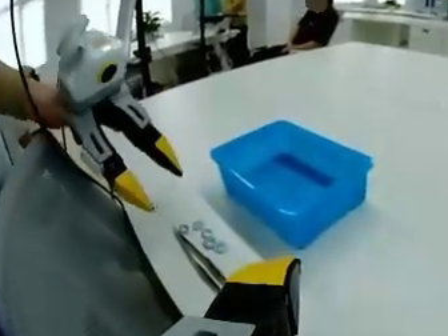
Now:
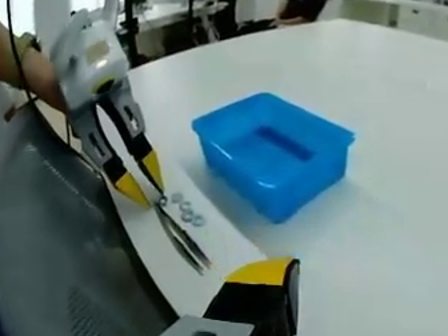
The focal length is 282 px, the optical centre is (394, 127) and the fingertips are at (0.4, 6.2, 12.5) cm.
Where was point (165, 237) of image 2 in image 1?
[187, 263]
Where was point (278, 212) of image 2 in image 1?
[299, 238]
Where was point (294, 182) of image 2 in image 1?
[315, 208]
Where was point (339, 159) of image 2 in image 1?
[359, 184]
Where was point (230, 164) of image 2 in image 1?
[250, 192]
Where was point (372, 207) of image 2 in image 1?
[391, 230]
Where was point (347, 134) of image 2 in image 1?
[365, 158]
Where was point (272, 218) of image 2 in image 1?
[294, 244]
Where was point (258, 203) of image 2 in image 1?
[280, 230]
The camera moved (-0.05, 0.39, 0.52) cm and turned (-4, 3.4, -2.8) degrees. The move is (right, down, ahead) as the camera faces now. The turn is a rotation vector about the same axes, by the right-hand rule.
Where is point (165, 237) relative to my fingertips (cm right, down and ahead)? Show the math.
In image 1: (187, 263)
Lens distortion: too large to triangulate
Depth ≈ 18.6 cm
Right of the camera ≈ -21.8 cm
Down from the camera ≈ 10.5 cm
From the fingertips = (right, down, depth) - fingertips = (-21.8, 10.5, 18.6) - (0.4, 6.2, 12.5) = (-22.2, 4.3, 6.1) cm
Is that point where the fingertips would close? no
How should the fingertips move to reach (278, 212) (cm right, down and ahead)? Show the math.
In image 1: (299, 238)
Lens distortion: too large to triangulate
Depth ≈ 22.8 cm
Right of the camera ≈ -10.4 cm
Down from the camera ≈ 7.6 cm
From the fingertips = (right, down, depth) - fingertips = (-10.4, 7.6, 22.8) - (0.4, 6.2, 12.5) = (-10.8, 1.4, 10.3) cm
Is that point where the fingertips would close? no
